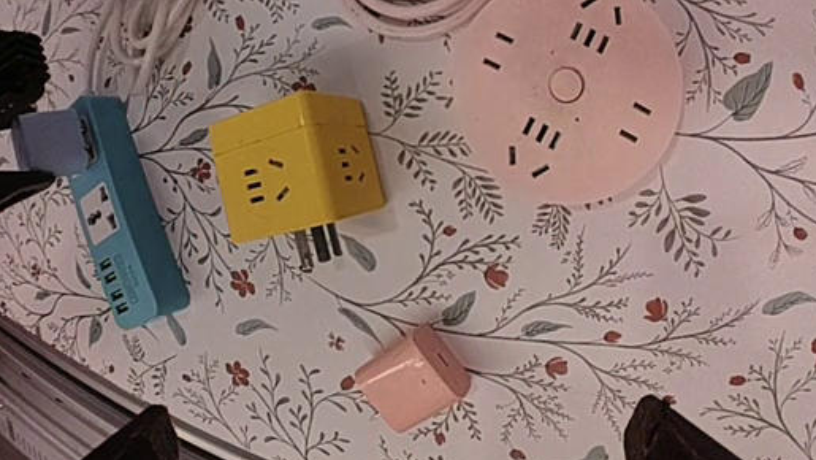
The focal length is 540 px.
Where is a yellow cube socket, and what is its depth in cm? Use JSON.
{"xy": [295, 159], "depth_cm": 23.0}
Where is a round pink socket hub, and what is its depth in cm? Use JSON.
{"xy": [568, 69], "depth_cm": 21.7}
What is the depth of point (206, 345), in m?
0.328
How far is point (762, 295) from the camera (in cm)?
21.2
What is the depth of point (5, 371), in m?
0.444
